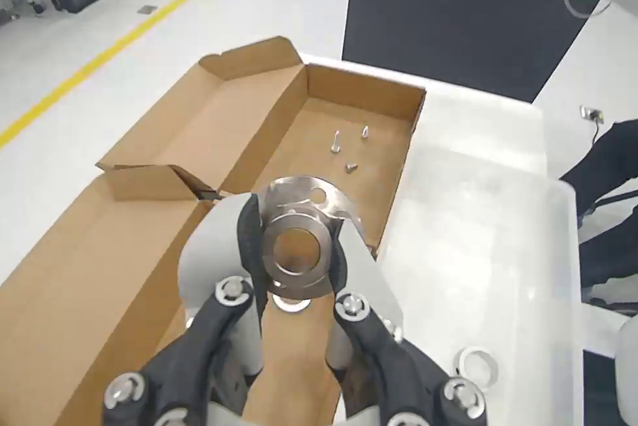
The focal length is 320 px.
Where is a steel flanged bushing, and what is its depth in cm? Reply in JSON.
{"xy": [301, 210], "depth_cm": 12.4}
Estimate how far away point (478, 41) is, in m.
1.03
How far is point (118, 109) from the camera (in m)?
1.65
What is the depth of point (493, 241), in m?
0.43
